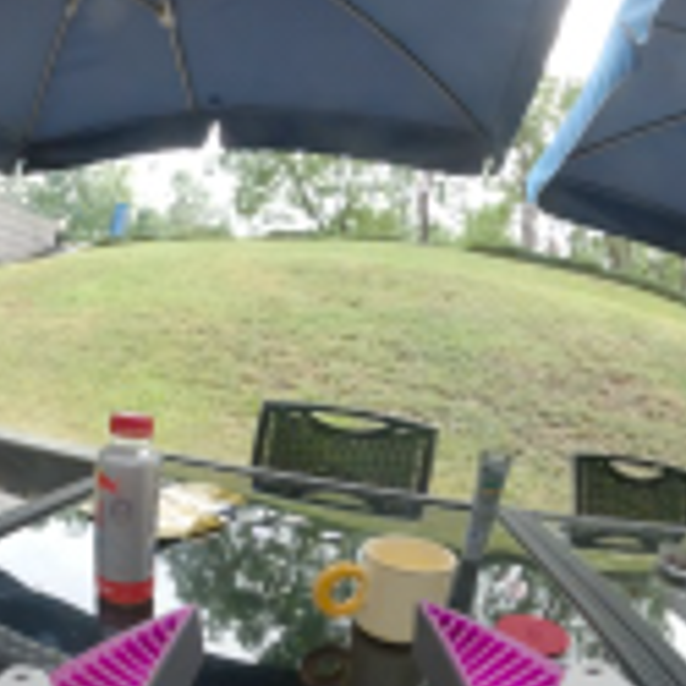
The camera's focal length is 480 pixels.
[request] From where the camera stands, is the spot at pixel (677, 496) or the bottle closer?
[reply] The bottle
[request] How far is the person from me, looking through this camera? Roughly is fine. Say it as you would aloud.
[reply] Not in frame
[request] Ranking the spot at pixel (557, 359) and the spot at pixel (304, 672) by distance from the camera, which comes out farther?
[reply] The spot at pixel (557, 359)
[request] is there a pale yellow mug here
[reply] Yes
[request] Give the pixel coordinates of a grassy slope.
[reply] (343, 315)
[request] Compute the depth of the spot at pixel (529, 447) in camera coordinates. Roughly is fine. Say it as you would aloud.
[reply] Three hundred forty centimetres
